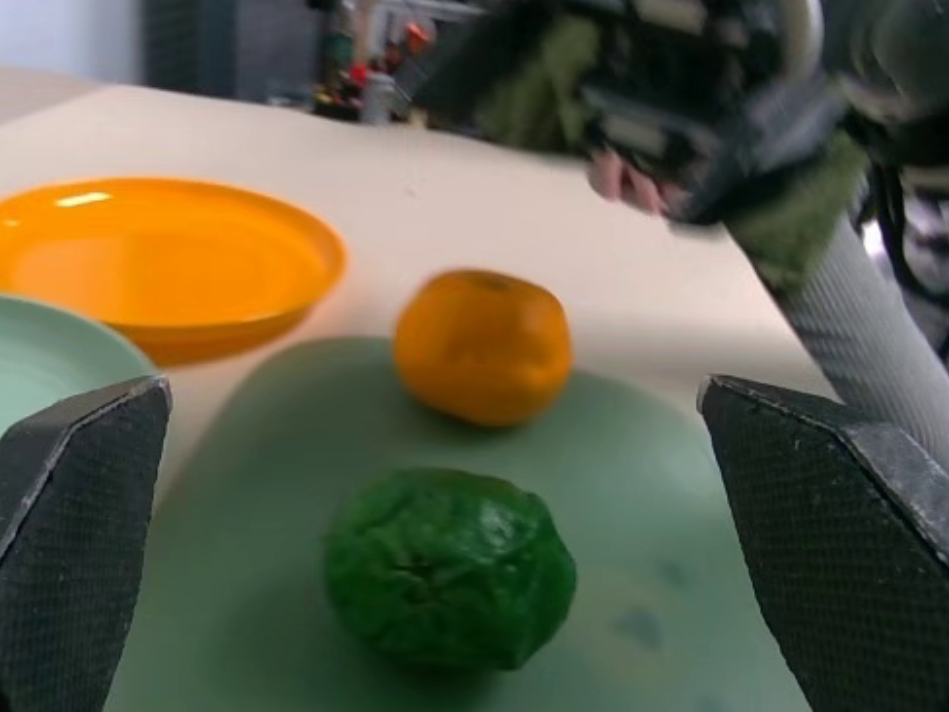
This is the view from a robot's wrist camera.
How wide is the orange seen at [485, 345] where the fingers would close on it?
a. 4 cm b. 7 cm
Answer: b
Find the distance between the orange seen at [485, 345] and the camera.
a. 47 cm b. 29 cm
Answer: b
